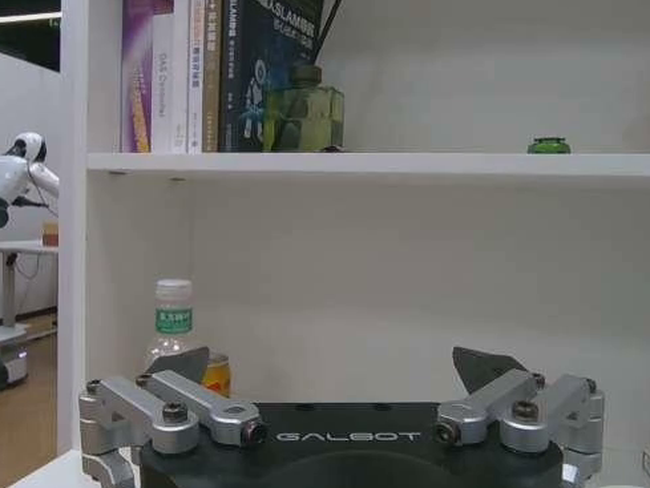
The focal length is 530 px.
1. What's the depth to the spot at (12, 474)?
Maybe 1939 millimetres.
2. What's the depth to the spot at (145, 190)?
Maybe 691 millimetres.
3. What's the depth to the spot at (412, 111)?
Maybe 718 millimetres.
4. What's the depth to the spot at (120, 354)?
Maybe 655 millimetres.
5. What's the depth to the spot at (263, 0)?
Maybe 614 millimetres.
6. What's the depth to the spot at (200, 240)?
Maybe 811 millimetres.
